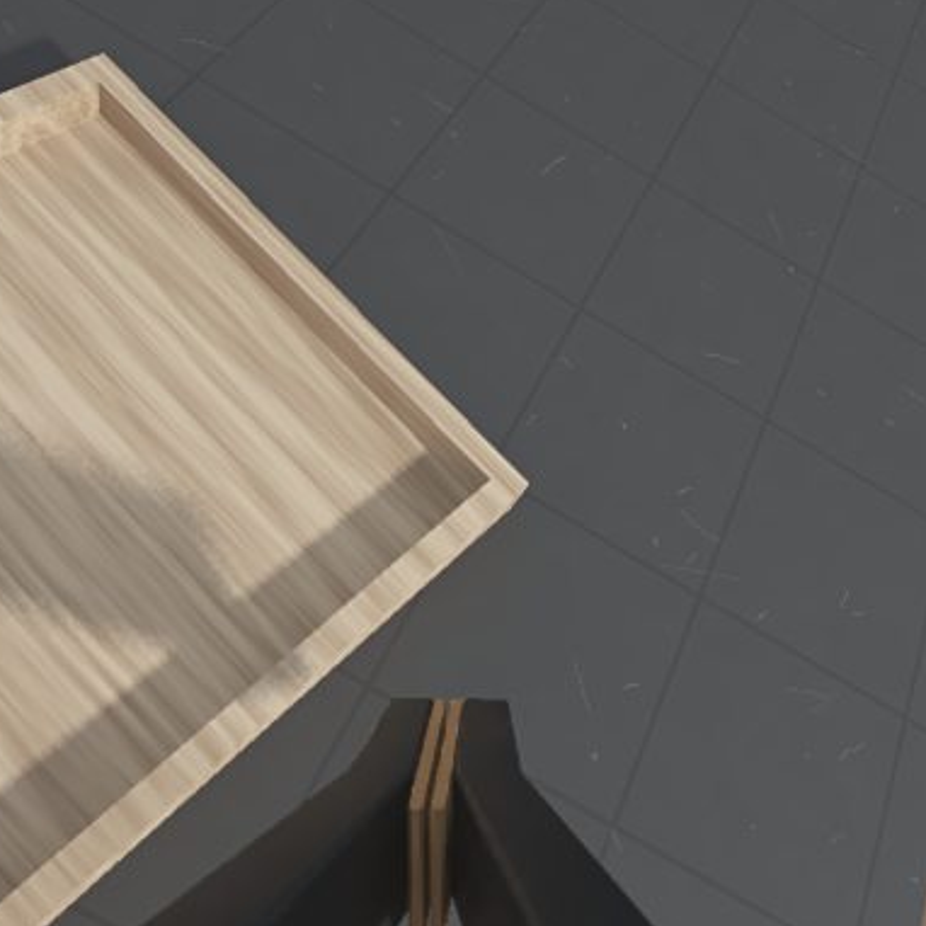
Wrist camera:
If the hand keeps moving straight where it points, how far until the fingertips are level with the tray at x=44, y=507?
Moving straight along its axis, the tool tip reaches the level of the tray after 4 centimetres.
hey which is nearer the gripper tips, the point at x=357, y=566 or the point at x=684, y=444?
If you compare the point at x=357, y=566 and the point at x=684, y=444, the one nearest the gripper jaws is the point at x=357, y=566.
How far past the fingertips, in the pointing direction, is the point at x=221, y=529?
Along the tool axis, the point at x=221, y=529 sits beyond the tool tip by 5 centimetres.
